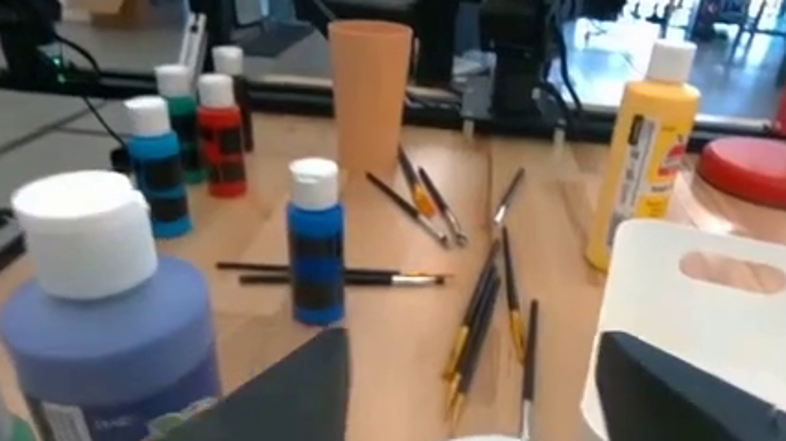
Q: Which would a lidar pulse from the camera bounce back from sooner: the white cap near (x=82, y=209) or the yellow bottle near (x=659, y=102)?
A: the white cap
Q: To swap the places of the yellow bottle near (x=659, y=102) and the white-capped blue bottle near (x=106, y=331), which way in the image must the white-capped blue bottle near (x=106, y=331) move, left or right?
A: right
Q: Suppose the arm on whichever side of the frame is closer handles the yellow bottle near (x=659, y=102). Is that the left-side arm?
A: no
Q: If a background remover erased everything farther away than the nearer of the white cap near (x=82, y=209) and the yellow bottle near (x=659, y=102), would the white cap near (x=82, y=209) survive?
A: yes
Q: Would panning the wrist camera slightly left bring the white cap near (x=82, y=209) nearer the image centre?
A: yes
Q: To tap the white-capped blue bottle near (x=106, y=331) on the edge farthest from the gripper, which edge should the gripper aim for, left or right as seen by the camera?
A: left
